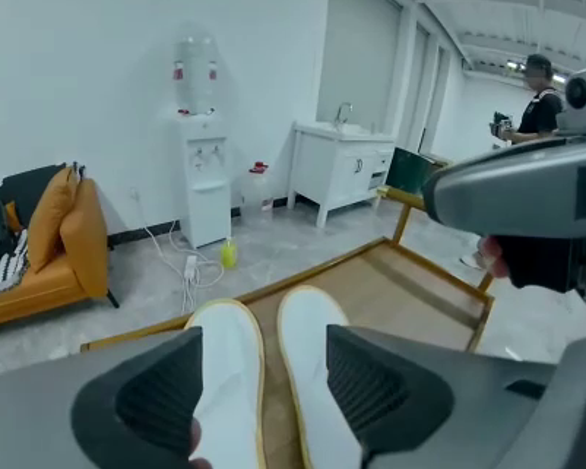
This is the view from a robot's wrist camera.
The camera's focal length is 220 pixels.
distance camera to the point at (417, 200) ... 0.48 metres.
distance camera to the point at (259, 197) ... 1.65 metres.
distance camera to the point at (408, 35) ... 2.11 metres.
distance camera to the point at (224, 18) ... 0.98 metres.
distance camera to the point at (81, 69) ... 0.66 metres.
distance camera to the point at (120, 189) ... 1.14 metres.
